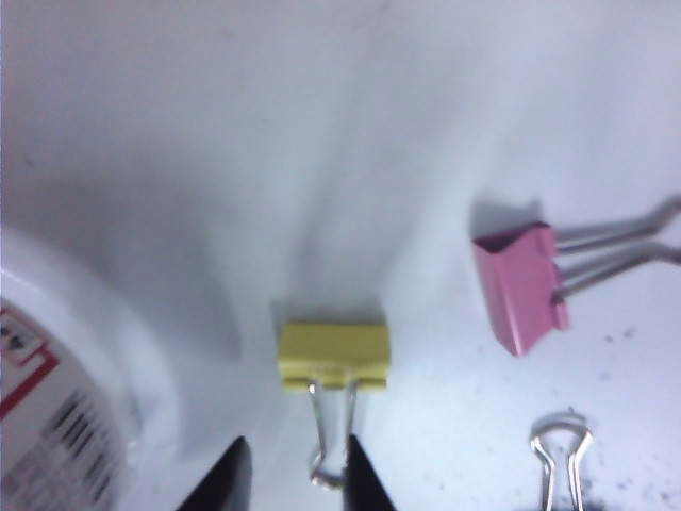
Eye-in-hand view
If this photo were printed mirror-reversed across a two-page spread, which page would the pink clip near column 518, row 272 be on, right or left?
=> left
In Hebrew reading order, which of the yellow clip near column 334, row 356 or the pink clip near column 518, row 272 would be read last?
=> the yellow clip
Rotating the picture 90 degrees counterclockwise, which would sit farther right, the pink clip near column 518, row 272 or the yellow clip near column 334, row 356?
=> the yellow clip
